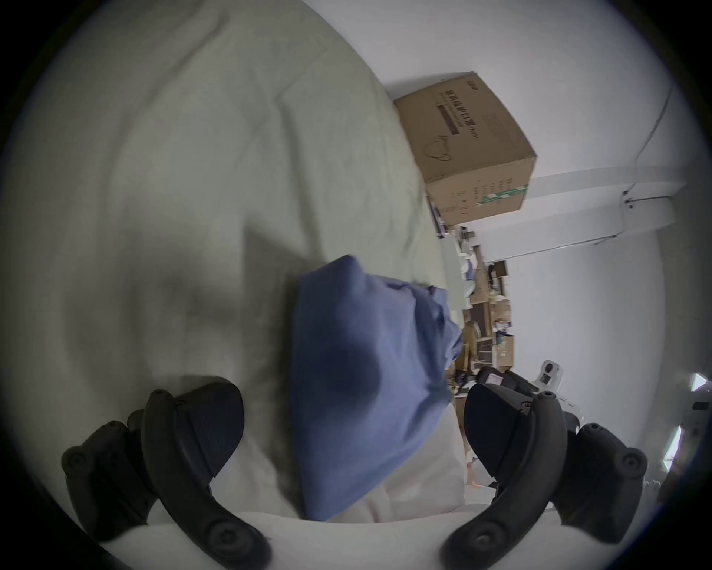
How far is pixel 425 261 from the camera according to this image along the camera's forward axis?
0.456 m

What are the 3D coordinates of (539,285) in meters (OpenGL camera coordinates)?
(2.570, 0.001, -2.238)

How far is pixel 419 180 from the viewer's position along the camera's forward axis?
659 mm

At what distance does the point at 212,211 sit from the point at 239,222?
0.054 feet

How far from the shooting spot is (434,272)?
538 millimetres

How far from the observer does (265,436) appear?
0.087 metres

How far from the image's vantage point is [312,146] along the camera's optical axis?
0.161 m

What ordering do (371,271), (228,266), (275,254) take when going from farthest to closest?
(371,271)
(275,254)
(228,266)

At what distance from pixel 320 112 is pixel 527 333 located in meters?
3.336

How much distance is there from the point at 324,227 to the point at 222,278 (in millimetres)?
92

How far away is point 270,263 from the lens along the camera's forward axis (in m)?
0.112

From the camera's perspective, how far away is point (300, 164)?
144mm

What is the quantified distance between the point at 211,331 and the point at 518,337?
3.333 m

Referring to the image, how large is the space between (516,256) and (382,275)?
315.3cm

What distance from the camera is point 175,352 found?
0.061 metres

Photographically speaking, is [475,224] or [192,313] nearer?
[192,313]

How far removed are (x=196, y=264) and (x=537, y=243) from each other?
3.455 meters

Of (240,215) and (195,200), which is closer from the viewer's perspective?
(195,200)

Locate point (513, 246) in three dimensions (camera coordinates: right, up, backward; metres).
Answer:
(2.229, 0.559, -2.423)

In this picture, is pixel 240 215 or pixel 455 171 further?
pixel 455 171

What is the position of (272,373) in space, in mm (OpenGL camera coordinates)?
(-45, -47, -101)

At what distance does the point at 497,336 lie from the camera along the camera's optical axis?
2.244 m

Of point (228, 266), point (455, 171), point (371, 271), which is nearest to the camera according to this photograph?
point (228, 266)
